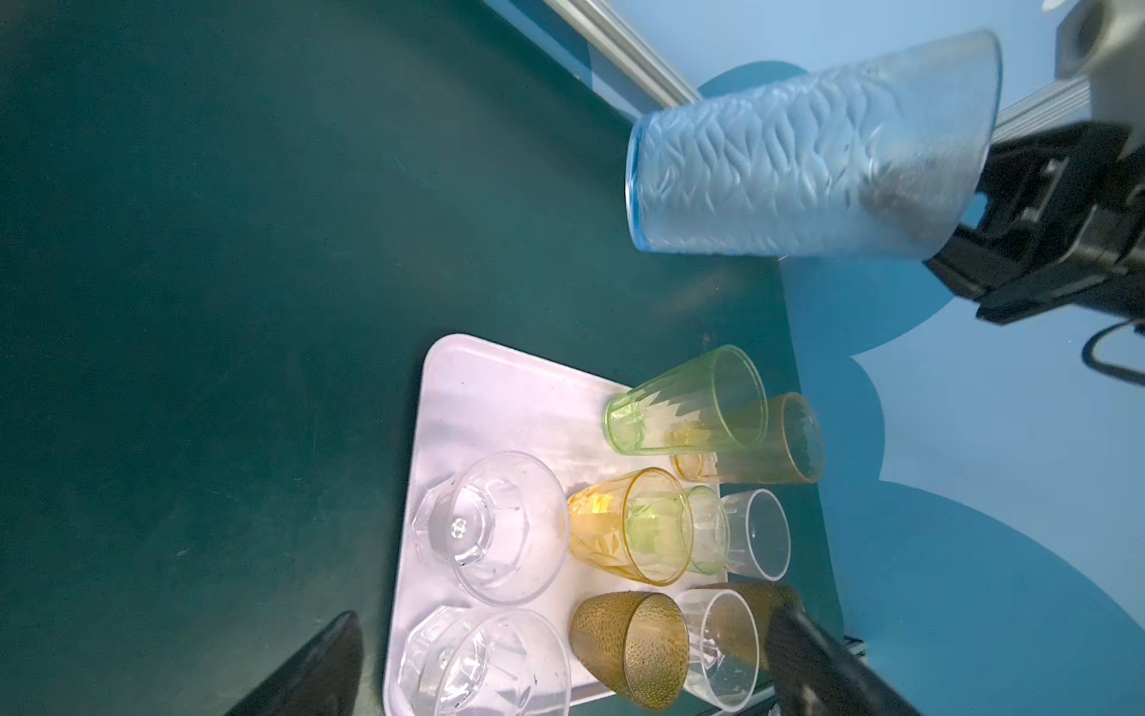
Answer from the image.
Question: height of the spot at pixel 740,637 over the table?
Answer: ~72 millimetres.

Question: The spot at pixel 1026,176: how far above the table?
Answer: ~312 millimetres.

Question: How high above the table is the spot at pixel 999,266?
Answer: ~296 millimetres.

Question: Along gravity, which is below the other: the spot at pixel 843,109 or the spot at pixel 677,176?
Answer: The spot at pixel 677,176.

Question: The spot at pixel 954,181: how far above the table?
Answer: ~294 millimetres.

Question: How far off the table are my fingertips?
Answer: ~219 millimetres.

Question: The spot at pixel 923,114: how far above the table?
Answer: ~292 millimetres.

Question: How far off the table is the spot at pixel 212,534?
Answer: ~0 millimetres.

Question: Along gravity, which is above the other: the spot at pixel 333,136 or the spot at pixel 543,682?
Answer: The spot at pixel 543,682.

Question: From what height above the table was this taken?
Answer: ~302 millimetres.

